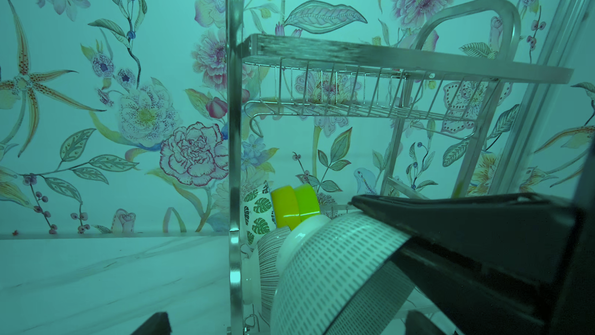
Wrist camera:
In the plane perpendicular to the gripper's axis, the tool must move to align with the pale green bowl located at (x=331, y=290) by 0.017 metres right and 0.013 metres up.
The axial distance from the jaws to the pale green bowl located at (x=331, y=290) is 0.006 metres.
